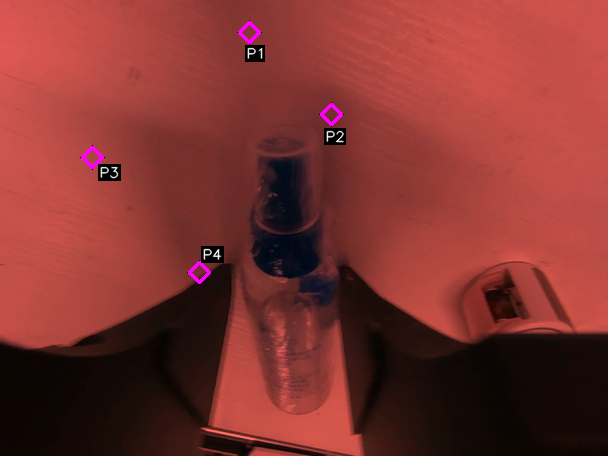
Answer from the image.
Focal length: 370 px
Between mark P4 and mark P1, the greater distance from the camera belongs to mark P4.
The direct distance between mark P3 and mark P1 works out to 0.066 m.
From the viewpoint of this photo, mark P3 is 0.120 m away.
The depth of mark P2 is 0.105 m.
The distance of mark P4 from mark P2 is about 0.085 m.
